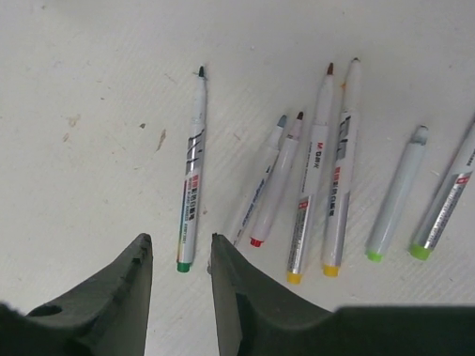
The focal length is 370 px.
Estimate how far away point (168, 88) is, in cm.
24.1
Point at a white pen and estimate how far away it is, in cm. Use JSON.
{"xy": [310, 185], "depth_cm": 22.0}
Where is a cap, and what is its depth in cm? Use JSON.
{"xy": [419, 252], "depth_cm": 21.0}
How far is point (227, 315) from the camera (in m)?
0.094
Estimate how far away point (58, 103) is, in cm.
26.3
